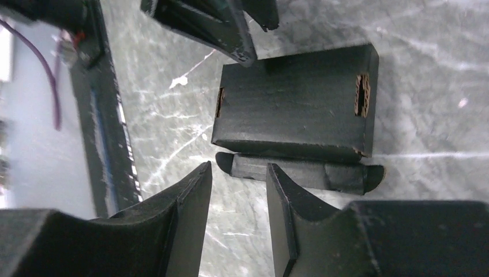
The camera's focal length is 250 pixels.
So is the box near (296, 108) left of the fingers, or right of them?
Right
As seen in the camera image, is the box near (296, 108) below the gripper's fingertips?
No
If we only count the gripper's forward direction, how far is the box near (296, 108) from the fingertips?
Around 6.0 centimeters
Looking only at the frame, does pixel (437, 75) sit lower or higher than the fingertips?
Higher
